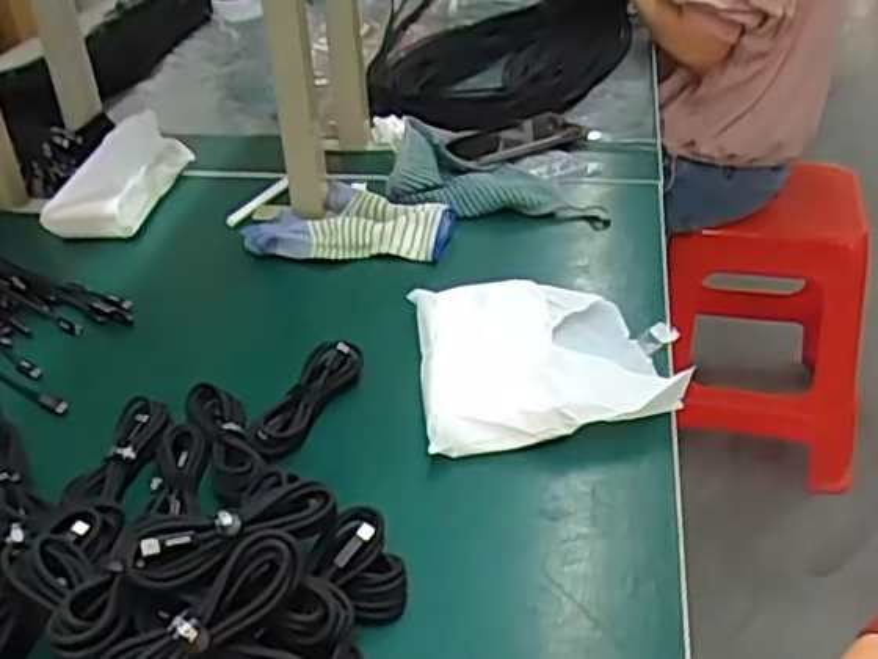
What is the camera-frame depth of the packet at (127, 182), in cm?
91.0
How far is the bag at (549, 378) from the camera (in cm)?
64.3
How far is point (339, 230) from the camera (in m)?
0.81
